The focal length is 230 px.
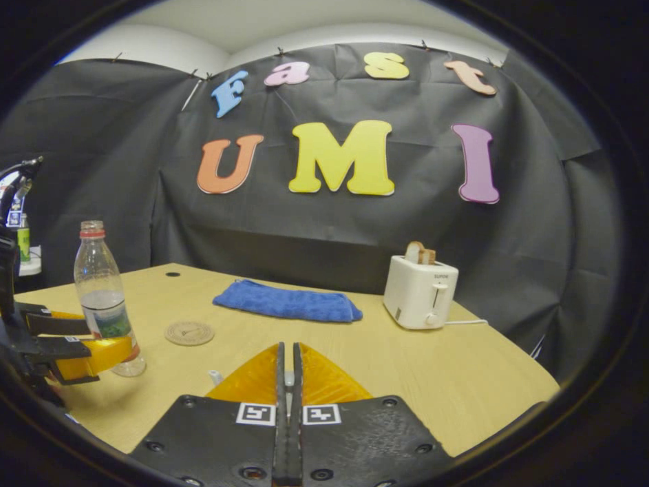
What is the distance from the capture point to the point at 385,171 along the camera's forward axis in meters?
0.655

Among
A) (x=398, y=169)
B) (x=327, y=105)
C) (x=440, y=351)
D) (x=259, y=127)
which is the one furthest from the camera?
(x=259, y=127)

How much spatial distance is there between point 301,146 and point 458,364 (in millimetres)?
859

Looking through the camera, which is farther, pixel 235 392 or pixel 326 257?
pixel 326 257

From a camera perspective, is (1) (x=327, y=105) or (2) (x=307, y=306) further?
(1) (x=327, y=105)

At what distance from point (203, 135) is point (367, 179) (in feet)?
2.852

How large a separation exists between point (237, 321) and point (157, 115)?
132.3cm

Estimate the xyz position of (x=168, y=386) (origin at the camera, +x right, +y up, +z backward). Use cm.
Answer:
(-18.8, -20.8, -16.6)

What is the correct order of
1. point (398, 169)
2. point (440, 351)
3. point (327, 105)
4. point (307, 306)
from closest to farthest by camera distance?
point (440, 351), point (307, 306), point (398, 169), point (327, 105)

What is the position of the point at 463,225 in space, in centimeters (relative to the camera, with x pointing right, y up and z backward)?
(43.7, 6.5, -58.2)

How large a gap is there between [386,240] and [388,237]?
0.038 feet

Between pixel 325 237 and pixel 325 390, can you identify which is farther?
pixel 325 237

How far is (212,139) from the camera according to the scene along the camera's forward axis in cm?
85.5

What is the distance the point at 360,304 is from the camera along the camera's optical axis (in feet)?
1.992

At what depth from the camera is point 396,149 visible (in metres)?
0.636

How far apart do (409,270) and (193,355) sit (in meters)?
0.467

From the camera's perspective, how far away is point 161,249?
86.9cm

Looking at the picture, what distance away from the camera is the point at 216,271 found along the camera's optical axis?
0.821m

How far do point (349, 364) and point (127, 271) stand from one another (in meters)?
1.107

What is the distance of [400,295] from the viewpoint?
488 millimetres

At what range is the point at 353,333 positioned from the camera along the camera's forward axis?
424 mm

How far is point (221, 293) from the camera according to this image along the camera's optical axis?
1.831 feet

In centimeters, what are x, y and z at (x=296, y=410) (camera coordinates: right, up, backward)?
(-0.8, -7.6, -6.4)
